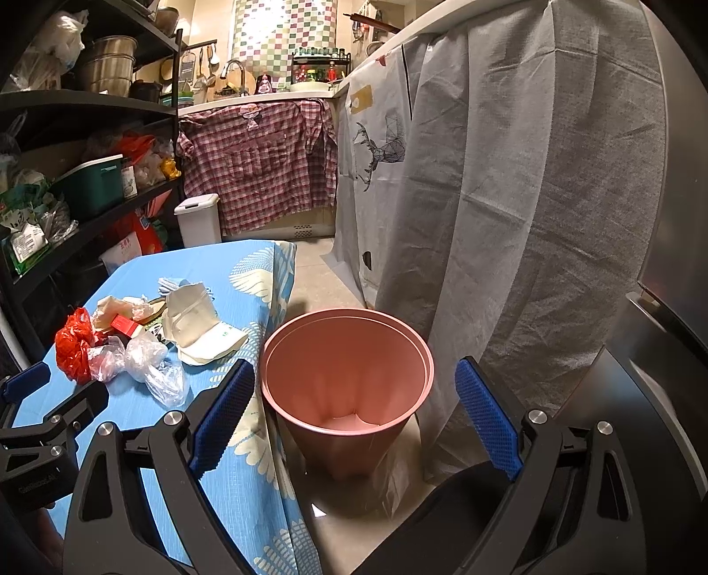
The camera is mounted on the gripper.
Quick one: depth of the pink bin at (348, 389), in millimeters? Approximately 552 mm
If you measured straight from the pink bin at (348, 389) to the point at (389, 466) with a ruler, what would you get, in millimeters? Approximately 191 mm
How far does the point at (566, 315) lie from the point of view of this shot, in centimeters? Approximately 20.4 cm
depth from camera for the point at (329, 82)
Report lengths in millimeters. Approximately 1220 mm
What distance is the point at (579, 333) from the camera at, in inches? Approximately 7.7 in
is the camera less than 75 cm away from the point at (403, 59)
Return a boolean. True
